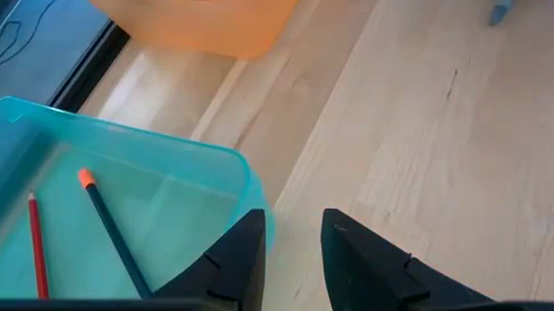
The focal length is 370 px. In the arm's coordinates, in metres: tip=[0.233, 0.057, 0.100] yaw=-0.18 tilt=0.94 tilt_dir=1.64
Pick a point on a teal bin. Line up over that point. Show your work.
Teal bin: at (177, 183)
Where the gripper would land: (344, 309)
Offset right in the image ≈ -0.113 m
Offset up in the image ≈ 0.096 m
Image right, in the arm's axes = (cos(yaw), sin(yaw)) = (cos(-0.18), sin(-0.18)) = (0.984, -0.179)
Image up, in the arm's axes = (-sin(yaw), cos(yaw)) = (0.179, 0.984)
Move = offset right × image right + offset up × image up = -0.113 × (0.984, -0.179) + 0.096 × (0.179, 0.984) = (-0.094, 0.115) m
Goal = tip + move = (0.233, 0.057) + (-0.094, 0.115) = (0.139, 0.172) m
Length of the move = √((-0.094)² + 0.115²) = 0.149 m
Already lined up (within 0.02 m)? 0.149 ≥ 0.02, so no
